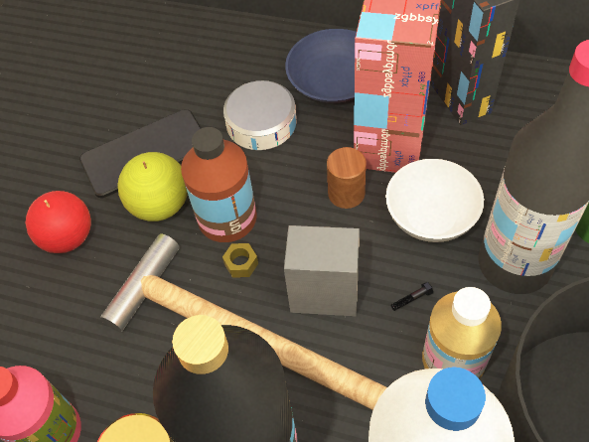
Looking at this photo, is the bottle seen at column 462, row 332 or the phone seen at column 136, row 142 farther from where the picture was taken?
1) the phone
2) the bottle
=> 1) the phone
Estimate depth: the nut seen at column 237, row 252.
1) 298.0 cm
2) 154.4 cm
3) 80.0 cm
4) 575.1 cm
=> 3) 80.0 cm
Length of the straight line joining the spot at pixel column 311, row 219 and the bowl seen at column 324, row 66?
1) 15.3 cm
2) 22.6 cm
=> 2) 22.6 cm
The spot at pixel column 541, row 382 and the bowl seen at column 324, row 66: which is further from the camera?
1) the bowl seen at column 324, row 66
2) the spot at pixel column 541, row 382
=> 1) the bowl seen at column 324, row 66
